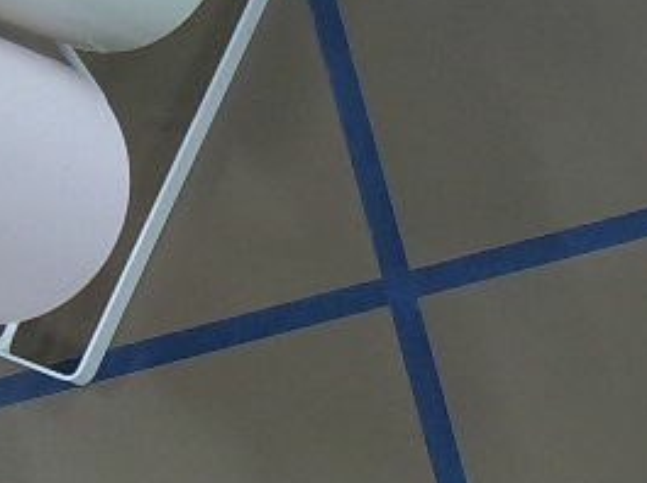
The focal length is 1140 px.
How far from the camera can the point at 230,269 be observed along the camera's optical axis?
0.396 meters

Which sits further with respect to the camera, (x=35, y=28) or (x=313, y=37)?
(x=313, y=37)

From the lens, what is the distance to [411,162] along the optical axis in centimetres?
39.8

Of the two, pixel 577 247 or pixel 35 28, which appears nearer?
pixel 35 28

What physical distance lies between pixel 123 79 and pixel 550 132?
150 mm

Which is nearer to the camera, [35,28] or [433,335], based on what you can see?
[35,28]

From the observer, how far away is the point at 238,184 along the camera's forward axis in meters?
0.402

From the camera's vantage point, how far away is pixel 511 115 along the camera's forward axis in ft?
1.307

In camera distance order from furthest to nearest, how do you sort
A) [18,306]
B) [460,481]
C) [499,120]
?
[499,120], [460,481], [18,306]

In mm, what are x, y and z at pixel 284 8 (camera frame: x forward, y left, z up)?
(415, 13, 81)

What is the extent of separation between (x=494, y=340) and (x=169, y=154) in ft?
0.424

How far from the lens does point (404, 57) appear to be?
1.336 ft

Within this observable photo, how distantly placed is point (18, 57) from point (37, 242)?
1.74 inches

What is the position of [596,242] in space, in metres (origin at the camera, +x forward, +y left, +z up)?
(0.385, -0.094, 0.000)

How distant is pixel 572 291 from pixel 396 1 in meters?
0.121

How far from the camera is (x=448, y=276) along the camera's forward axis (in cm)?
38.7

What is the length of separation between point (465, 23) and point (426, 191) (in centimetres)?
6.2

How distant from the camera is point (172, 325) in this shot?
0.393 metres

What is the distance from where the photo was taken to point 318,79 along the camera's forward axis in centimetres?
40.8

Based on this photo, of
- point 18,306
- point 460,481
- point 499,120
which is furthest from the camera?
point 499,120

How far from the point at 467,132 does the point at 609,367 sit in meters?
0.095

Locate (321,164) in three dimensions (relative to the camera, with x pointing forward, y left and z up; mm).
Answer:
(401, 0, 26)

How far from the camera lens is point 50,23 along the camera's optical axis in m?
0.304
